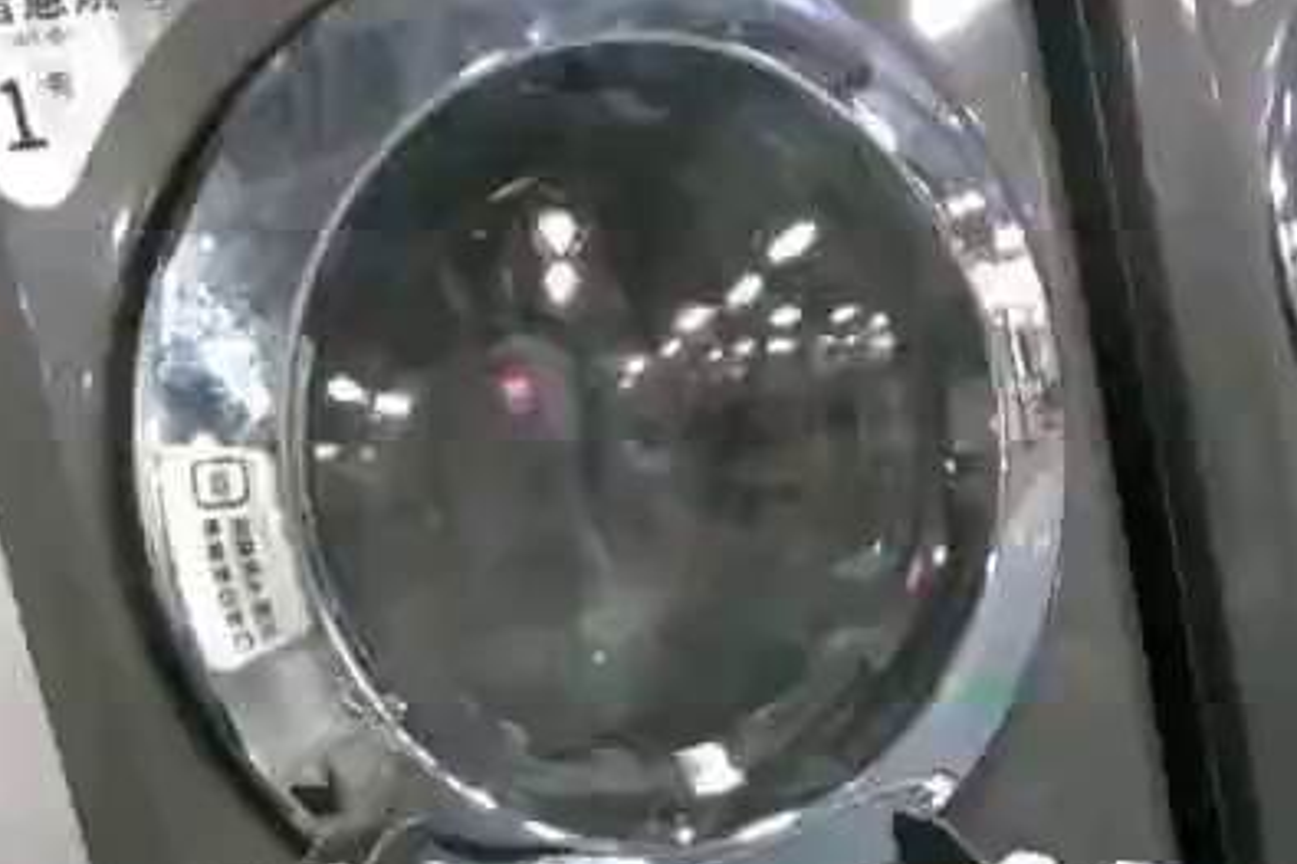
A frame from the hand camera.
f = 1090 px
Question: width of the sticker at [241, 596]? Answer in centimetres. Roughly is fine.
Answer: around 5 cm

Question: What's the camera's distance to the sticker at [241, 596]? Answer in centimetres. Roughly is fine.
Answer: around 53 cm

